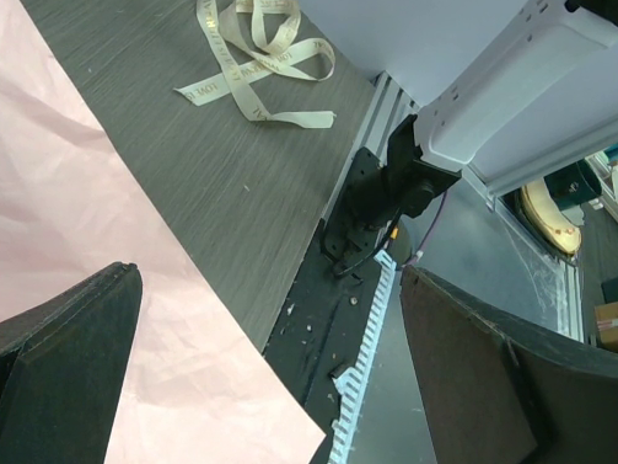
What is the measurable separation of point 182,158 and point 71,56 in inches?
5.51

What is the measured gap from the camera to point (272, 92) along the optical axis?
60.9cm

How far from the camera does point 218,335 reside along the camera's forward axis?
400mm

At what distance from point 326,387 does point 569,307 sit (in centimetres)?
65.5

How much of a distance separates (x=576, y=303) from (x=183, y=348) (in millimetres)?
849

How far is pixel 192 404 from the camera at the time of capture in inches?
15.06

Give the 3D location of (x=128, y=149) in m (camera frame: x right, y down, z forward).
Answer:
(-0.169, -0.077, 0.439)

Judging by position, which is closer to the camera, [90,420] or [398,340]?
[90,420]

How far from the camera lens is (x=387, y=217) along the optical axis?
0.590 metres

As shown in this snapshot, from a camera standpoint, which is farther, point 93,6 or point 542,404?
point 93,6

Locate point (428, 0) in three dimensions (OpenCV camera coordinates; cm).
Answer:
(17.7, -34.4, 71.1)

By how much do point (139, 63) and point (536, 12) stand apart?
0.370 meters

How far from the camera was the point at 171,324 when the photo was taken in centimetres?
37.9

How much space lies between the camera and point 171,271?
0.372 meters

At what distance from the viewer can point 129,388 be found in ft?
1.177

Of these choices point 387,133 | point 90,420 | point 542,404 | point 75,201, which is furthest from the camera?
point 387,133

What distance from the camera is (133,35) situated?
0.492m
